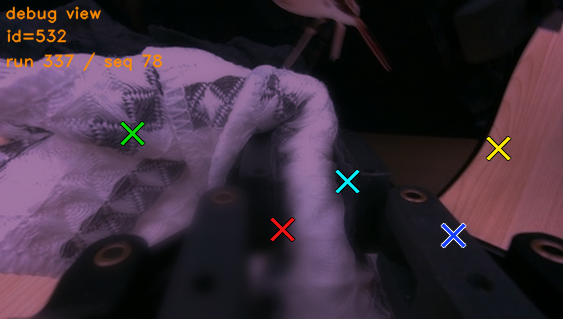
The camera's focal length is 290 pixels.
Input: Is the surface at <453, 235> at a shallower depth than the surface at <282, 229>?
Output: yep
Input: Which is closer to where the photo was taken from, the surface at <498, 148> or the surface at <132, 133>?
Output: the surface at <132, 133>
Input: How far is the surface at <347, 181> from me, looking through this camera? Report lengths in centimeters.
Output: 8.6cm
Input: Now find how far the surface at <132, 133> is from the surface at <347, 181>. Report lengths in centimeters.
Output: 6.8cm
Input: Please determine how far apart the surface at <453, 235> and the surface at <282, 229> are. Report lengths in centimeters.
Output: 4.4cm
